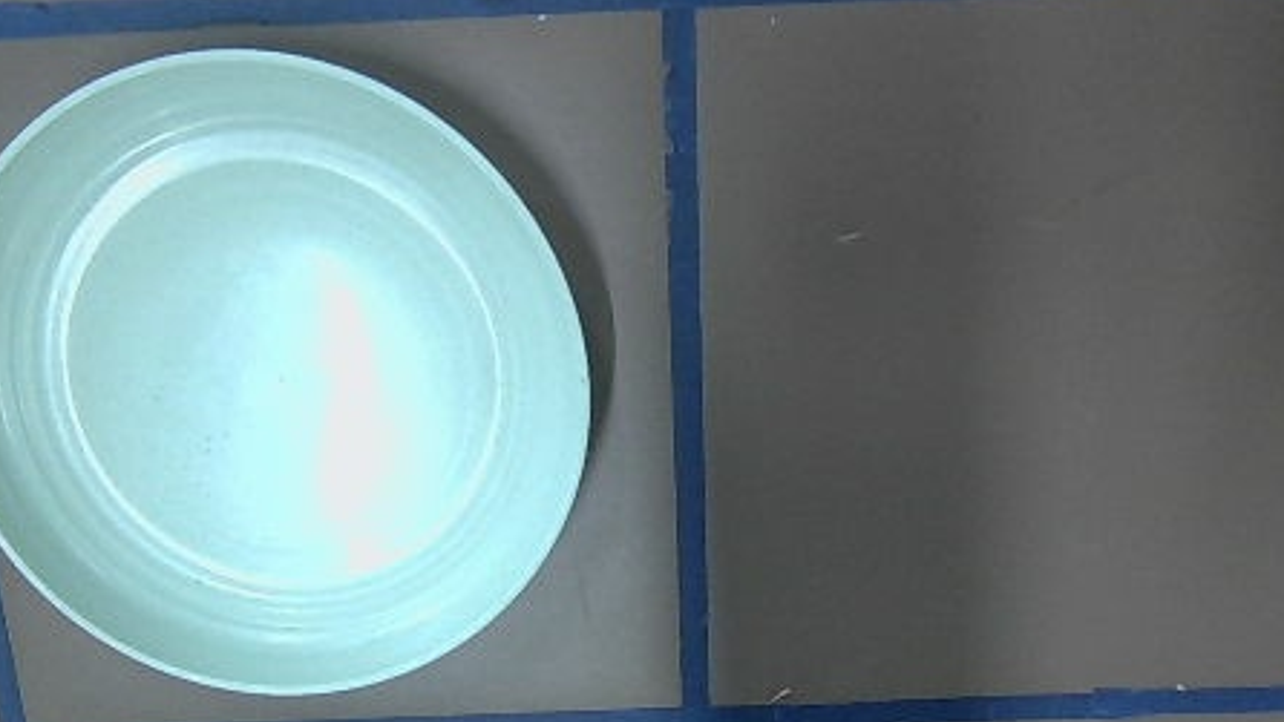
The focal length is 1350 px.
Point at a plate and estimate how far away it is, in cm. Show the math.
Location: (263, 389)
Edges: (21, 133), (499, 611)
Span in the image = √((499 − 21)² + (611 − 133)²) = 676 px
True span ≈ 19.8 cm
Depth = focal length × true span ÷ span in the image = 1350 × 19.8 ÷ 676 = 39.5 cm
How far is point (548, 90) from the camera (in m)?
0.40
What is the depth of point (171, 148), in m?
0.40
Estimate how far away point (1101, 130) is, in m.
0.41
